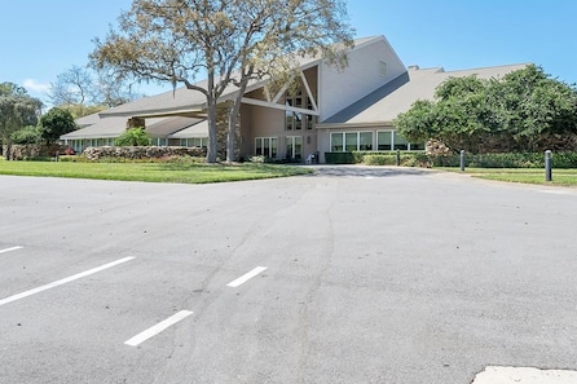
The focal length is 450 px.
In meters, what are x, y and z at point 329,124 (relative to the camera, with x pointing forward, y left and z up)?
(30.33, -2.86, 4.68)

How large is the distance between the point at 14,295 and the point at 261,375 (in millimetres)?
2860

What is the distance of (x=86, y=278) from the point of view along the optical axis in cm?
484

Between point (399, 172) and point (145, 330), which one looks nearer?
point (145, 330)

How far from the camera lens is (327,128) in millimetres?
30975

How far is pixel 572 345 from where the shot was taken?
9.40 ft

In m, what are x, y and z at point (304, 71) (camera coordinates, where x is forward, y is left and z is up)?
(31.45, -1.21, 8.66)

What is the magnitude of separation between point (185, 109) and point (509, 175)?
20126mm

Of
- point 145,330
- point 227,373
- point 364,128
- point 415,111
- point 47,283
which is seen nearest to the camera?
point 227,373

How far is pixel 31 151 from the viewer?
3838 cm

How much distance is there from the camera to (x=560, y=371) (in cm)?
256

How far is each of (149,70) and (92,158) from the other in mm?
11097

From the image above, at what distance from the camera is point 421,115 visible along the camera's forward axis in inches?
934

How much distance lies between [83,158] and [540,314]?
32.7 m

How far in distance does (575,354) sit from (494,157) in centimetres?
2160

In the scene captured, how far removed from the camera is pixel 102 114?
117 ft

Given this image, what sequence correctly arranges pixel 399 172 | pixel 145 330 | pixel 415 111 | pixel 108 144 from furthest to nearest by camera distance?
pixel 108 144 → pixel 415 111 → pixel 399 172 → pixel 145 330

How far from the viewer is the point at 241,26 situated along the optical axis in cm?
2336

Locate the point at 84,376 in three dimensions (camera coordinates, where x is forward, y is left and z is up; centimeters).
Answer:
(285, 118, -108)

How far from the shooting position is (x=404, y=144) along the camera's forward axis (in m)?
27.8

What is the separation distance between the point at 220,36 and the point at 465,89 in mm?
13980

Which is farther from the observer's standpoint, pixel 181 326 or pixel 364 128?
pixel 364 128

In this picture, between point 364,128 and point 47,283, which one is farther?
point 364,128
